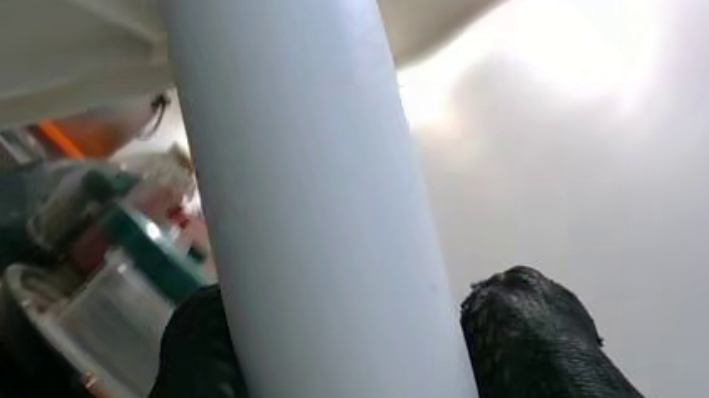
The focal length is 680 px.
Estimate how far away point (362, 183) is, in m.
0.076
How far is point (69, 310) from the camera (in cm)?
96.2
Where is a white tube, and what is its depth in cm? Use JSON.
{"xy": [328, 256], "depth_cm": 7.4}
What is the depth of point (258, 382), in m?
0.076
